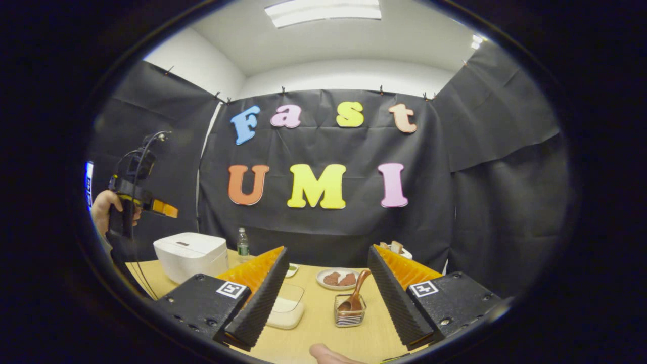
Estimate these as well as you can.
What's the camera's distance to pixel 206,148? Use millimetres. The camera is 1036 millimetres from pixel 206,148.
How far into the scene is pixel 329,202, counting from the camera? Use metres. Estimated at 0.986 metres.
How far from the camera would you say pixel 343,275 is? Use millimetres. Depth: 656 millimetres.
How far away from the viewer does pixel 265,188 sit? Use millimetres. Roughly 1017 millimetres from the viewpoint.
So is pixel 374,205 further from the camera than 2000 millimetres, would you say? no
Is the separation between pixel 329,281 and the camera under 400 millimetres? no
